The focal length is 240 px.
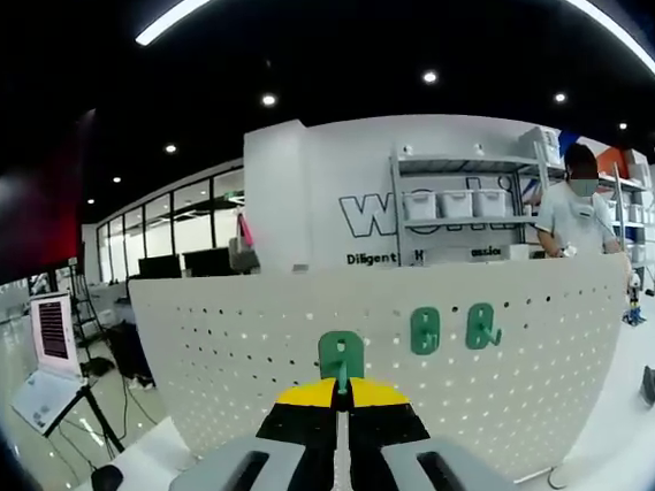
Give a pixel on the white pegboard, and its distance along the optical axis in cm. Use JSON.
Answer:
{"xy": [431, 361], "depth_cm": 18.8}

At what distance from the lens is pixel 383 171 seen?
251.9 centimetres

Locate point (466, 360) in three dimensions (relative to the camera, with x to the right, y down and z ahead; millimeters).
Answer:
(128, 104, 179)

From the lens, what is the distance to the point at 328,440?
5.6 cm

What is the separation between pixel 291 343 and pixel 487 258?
105.73 inches

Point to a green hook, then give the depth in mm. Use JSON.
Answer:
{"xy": [342, 357], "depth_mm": 122}

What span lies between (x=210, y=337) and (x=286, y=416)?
0.745 feet

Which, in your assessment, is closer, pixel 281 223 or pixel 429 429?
pixel 429 429

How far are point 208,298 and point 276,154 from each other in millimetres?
2623

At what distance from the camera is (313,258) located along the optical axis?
272.4cm

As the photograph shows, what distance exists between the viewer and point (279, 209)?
2600mm

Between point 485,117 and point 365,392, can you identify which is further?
point 485,117

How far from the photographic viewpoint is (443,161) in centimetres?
194.4

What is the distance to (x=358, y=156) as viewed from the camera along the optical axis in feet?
8.46

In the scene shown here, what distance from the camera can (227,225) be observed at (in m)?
3.52

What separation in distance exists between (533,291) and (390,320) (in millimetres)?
141

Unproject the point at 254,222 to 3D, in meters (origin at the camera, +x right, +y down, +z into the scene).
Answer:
(-0.818, -0.267, 2.662)

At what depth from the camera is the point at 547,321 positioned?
0.510 feet

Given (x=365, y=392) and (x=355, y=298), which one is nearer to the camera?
(x=365, y=392)
